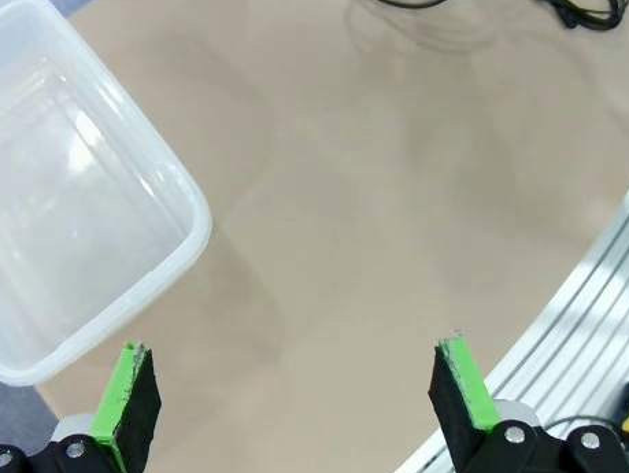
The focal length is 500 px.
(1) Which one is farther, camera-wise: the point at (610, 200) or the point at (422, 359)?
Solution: the point at (610, 200)
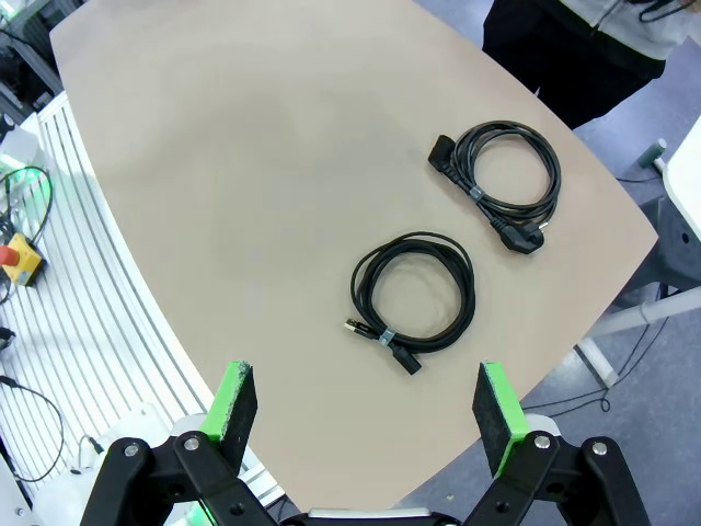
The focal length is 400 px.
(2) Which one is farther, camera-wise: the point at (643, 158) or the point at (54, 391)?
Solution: the point at (643, 158)
